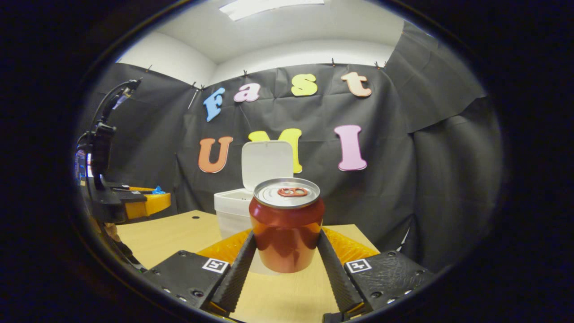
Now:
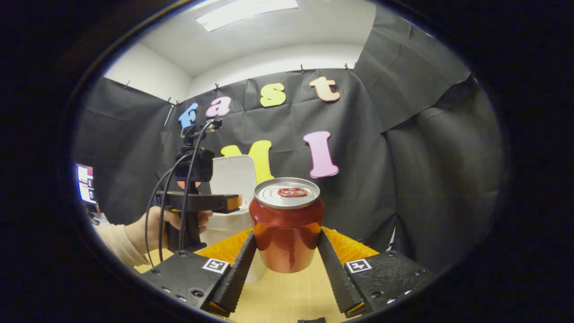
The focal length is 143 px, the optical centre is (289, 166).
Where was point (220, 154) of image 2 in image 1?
[248, 139]
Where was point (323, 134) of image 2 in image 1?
[353, 128]
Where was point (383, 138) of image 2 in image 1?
[410, 139]
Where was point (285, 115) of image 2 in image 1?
[316, 106]
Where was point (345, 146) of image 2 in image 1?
[374, 142]
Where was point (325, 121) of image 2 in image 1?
[356, 115]
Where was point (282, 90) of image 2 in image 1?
[314, 81]
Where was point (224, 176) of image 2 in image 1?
[257, 161]
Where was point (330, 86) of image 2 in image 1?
[361, 82]
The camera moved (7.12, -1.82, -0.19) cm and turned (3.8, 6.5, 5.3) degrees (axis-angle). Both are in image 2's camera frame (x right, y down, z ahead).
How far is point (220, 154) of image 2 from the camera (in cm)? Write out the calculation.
In image 1: (248, 139)
Lens distortion: too large to triangulate
Estimated depth ≈ 90.4 cm
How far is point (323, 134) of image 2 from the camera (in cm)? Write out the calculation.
In image 1: (353, 128)
Lens distortion: too large to triangulate
Estimated depth ≈ 81.0 cm
